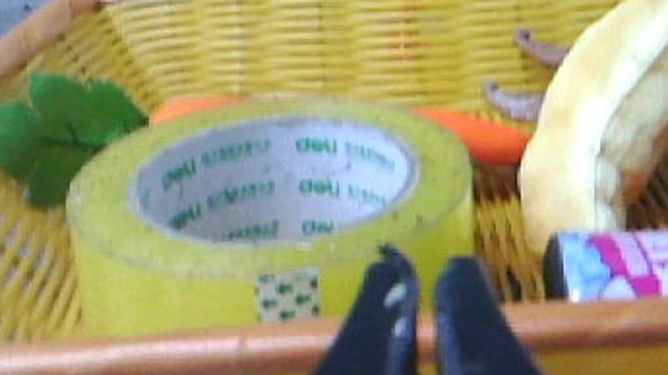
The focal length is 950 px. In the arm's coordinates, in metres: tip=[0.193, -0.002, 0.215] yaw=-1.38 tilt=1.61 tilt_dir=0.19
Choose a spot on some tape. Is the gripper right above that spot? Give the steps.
Tape: pixel (244, 213)
Spot straight below the gripper: below the picture
Offset right in the picture ≈ -0.060 m
Offset up in the picture ≈ 0.182 m
Picture right, in the arm's axes = (cos(yaw), sin(yaw)) = (cos(-1.38), sin(-1.38)) = (0.190, -0.982)
Picture up, in the arm's axes = (-sin(yaw), cos(yaw)) = (0.982, 0.190)
Move = offset right · picture right + offset up · picture up = -0.060 · (0.190, -0.982) + 0.182 · (0.982, 0.190) = (0.167, 0.093) m
New position = tip + move = (0.193, -0.002) + (0.167, 0.093) = (0.360, 0.091) m
Length of the move = √(0.167² + 0.093²) = 0.191 m
Lined up (within 0.02 m)? 0.191 ≥ 0.02, so no
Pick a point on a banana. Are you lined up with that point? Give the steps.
Banana: pixel (628, 89)
Spot straight below the gripper: below the picture
Offset right in the picture ≈ 0.070 m
Offset up in the picture ≈ 0.193 m
Picture right, in the arm's axes = (cos(yaw), sin(yaw)) = (cos(-1.38), sin(-1.38)) = (0.190, -0.982)
Picture up, in the arm's axes = (-sin(yaw), cos(yaw)) = (0.982, 0.190)
Move = offset right · picture right + offset up · picture up = 0.070 · (0.190, -0.982) + 0.193 · (0.982, 0.190) = (0.203, -0.032) m
New position = tip + move = (0.193, -0.002) + (0.203, -0.032) = (0.396, -0.034) m
Length of the move = √(0.203² + (-0.032)²) = 0.206 m
Lined up (within 0.02 m)? 0.206 ≥ 0.02, so no
